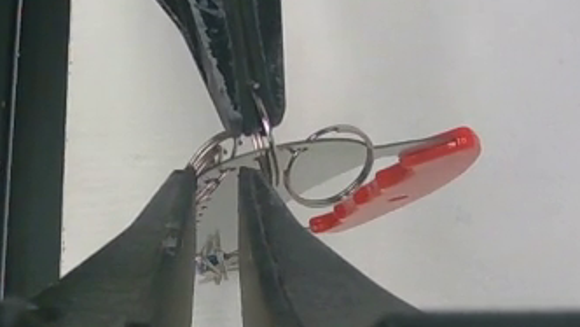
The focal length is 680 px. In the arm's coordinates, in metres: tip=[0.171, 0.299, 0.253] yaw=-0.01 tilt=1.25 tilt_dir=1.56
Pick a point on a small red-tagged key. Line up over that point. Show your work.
Small red-tagged key: at (427, 168)
Where the gripper would land: (225, 300)
Offset right in the image ≈ 0.054 m
Offset up in the image ≈ 0.012 m
Image right, in the arm's axes = (cos(yaw), sin(yaw)) = (cos(-0.01), sin(-0.01)) = (1.000, -0.010)
Image up, in the arm's axes = (-sin(yaw), cos(yaw)) = (0.010, 1.000)
Move = offset right × image right + offset up × image up = 0.054 × (1.000, -0.010) + 0.012 × (0.010, 1.000) = (0.054, 0.011) m
Target = tip + move = (0.171, 0.299) + (0.054, 0.011) = (0.225, 0.310) m
Length of the move = √(0.054² + 0.011²) = 0.055 m
Already lined up (within 0.02 m)? 0.055 ≥ 0.02, so no
